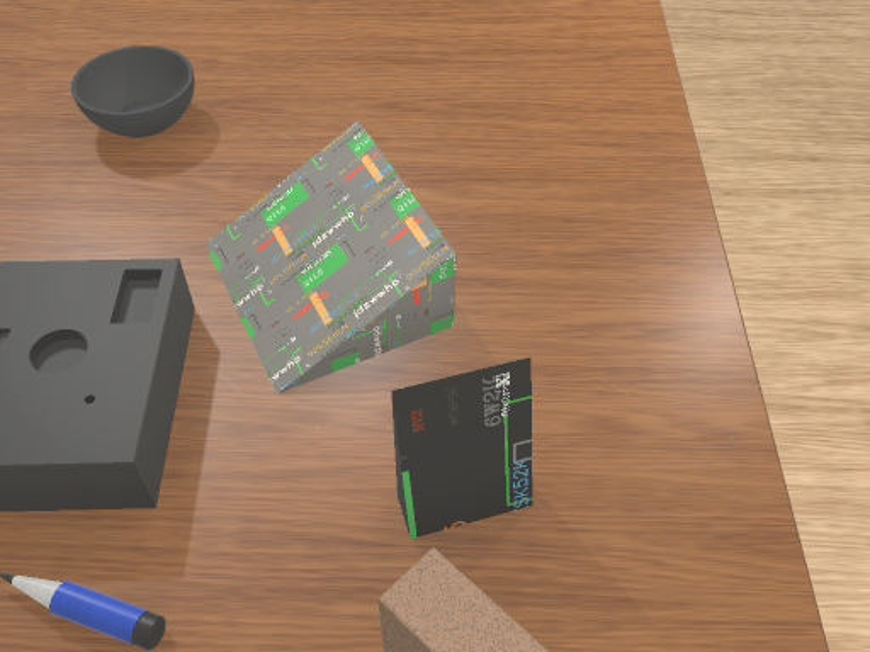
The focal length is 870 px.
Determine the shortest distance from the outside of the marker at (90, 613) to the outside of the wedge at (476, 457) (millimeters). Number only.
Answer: 121
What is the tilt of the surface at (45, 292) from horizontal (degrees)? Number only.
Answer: 0
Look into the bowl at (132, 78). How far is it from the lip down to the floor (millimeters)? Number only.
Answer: 34
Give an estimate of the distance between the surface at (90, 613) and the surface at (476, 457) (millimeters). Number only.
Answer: 190
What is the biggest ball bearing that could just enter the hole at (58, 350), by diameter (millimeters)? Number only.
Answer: 30
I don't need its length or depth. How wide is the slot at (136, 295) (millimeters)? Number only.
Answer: 22
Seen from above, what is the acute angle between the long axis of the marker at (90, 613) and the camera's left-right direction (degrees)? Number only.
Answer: 20
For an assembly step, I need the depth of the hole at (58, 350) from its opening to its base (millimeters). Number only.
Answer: 8
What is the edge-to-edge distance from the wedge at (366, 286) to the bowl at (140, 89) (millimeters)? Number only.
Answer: 110
